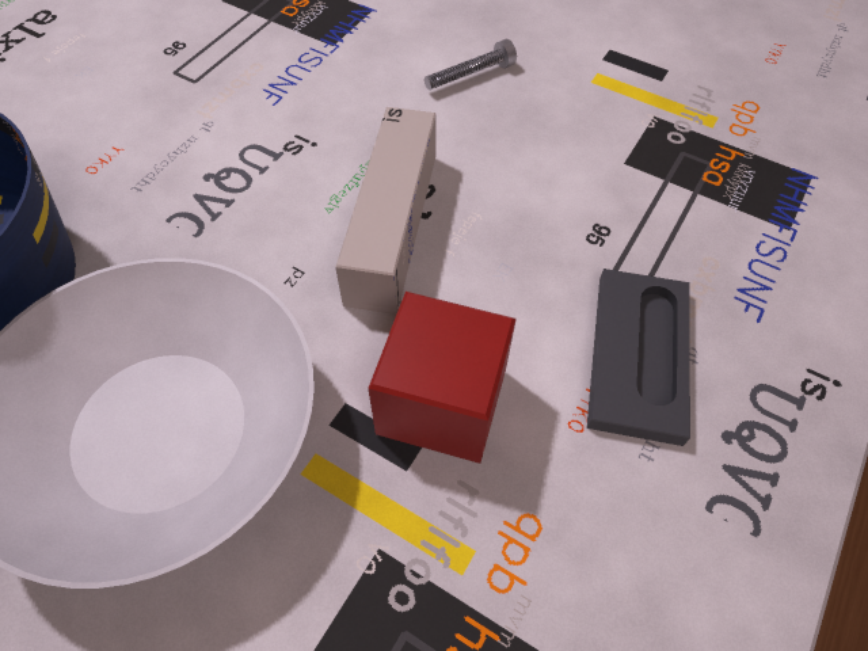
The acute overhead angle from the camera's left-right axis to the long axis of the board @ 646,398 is 79°.
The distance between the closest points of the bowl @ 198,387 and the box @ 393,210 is 3 centimetres.
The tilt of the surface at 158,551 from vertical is 48°.
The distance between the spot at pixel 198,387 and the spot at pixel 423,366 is 10 centimetres.
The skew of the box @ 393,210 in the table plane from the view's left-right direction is 80°.
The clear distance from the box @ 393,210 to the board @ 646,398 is 9 centimetres.
